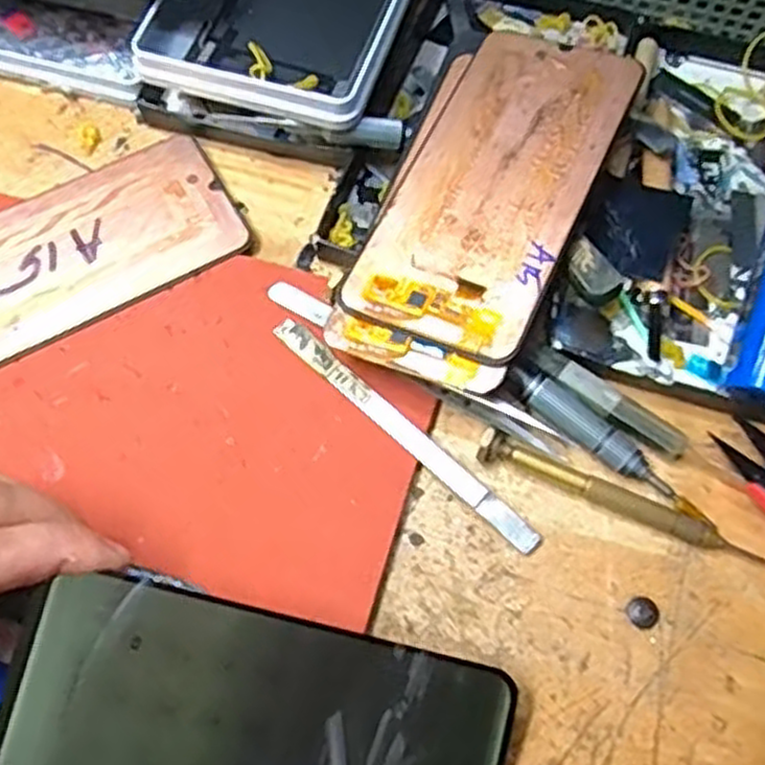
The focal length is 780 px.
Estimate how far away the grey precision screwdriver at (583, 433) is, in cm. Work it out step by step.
Edge pixels: (512, 364), (675, 499)
Physical span across the line of sight ≈ 7.8 cm
Span in the image = √((675 - 512)² + (499 - 364)²) = 212 px
Distance = focal length × physical span / span in the image = 780 × 7.8 / 212 = 28.7 cm
